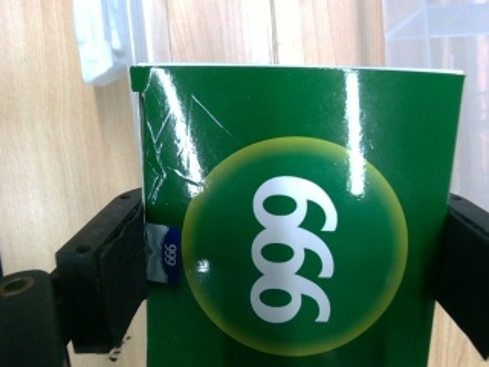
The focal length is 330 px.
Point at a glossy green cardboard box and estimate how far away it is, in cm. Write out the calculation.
Position in the image: (298, 155)
Edges: (145, 216), (443, 216)
Size in pixels = 443 − 145 = 298 px
Actual size ≈ 7.2 cm
Distance from the camera = focal length × actual size / size in pixels = 330 × 7.2 / 298 = 8.0 cm
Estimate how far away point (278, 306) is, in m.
0.081
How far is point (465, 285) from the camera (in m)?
0.074
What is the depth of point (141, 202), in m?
0.085
